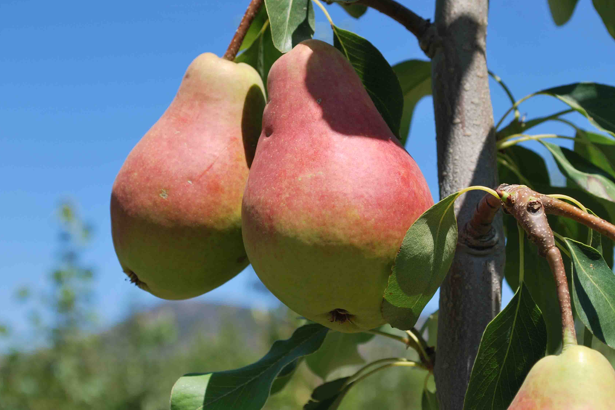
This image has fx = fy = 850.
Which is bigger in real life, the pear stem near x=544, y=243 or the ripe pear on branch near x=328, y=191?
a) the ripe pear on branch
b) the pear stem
a

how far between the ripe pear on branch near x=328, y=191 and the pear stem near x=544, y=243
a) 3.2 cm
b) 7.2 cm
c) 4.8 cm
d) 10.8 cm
b

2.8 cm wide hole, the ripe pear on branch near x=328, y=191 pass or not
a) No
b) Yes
a

